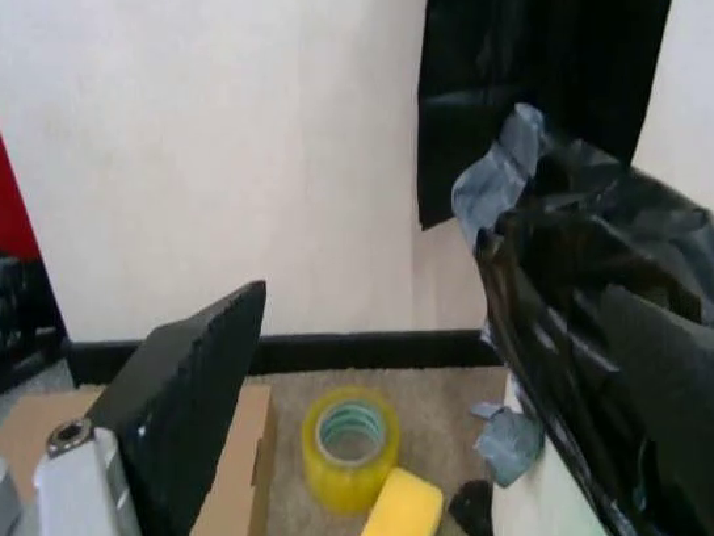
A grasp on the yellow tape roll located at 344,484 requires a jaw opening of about 4.5 in.
